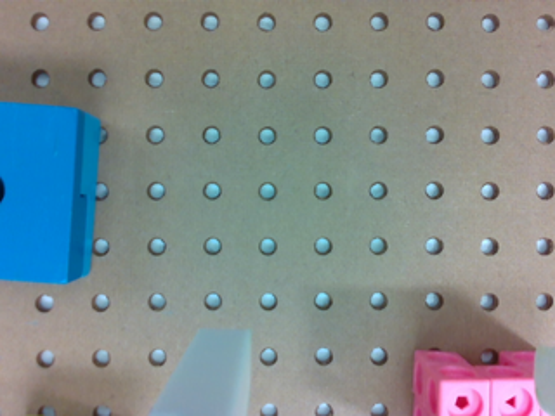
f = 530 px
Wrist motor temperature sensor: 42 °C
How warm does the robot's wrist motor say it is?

The wrist motor reads 42 °C.

Is the spot at 528,351 out past 100 mm from the camera? (Y/N)

Y.

how far away is the spot at 306,70 from the camera in this shot
I need it in millimetres. Just the number.

242

Say whether the spot at 505,288 is located less than 400 mm from the camera that shot this. (Y/N)

Y.

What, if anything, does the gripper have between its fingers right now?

The gripper doesn't appear to be holding anything.

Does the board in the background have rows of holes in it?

Yes, it does.

farther from camera: the pink brick near 472,385 than the spot at 207,91? (Y/N)

N.

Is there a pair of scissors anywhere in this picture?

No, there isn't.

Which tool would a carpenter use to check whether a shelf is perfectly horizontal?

A spirit level.

